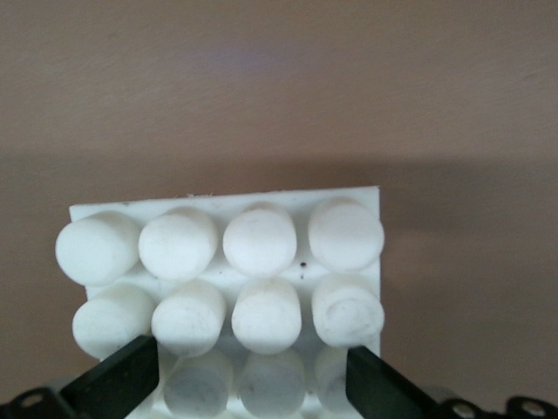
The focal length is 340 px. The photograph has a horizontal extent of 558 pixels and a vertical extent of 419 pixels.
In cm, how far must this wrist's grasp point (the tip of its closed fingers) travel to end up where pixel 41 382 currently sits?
11.4

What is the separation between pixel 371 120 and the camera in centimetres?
14.1

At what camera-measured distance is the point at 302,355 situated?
14.5cm

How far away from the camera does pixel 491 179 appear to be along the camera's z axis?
14.5 cm

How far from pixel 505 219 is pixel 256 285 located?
113mm

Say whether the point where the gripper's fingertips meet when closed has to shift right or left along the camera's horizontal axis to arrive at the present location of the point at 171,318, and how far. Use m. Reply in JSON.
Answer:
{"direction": "left", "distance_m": 0.032}

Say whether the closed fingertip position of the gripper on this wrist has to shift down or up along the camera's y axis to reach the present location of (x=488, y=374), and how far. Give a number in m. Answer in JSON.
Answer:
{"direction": "down", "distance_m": 0.020}

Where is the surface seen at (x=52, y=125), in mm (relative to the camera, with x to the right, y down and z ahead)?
(-99, -37, 145)

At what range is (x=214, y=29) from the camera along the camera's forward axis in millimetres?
136

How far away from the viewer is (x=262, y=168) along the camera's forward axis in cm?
14.6

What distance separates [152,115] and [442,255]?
14.2cm

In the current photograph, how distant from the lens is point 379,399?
3.82 inches

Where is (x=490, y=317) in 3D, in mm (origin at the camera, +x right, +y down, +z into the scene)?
(98, 50, 157)

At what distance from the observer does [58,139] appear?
14.6 centimetres

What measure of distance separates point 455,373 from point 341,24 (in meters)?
0.168

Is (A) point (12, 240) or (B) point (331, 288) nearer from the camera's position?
(B) point (331, 288)

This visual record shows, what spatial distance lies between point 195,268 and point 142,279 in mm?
31

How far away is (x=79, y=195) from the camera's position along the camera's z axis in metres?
0.150

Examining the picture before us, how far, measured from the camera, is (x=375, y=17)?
0.134 metres

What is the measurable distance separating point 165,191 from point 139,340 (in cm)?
6.2

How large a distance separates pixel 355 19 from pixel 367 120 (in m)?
0.040

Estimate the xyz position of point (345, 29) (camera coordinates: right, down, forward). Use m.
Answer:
(0.026, -0.073, 0.135)

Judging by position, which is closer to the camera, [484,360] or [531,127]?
[531,127]

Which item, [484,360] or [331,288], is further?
[484,360]

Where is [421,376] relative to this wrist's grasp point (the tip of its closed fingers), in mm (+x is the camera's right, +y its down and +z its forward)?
(80, 22, 0)
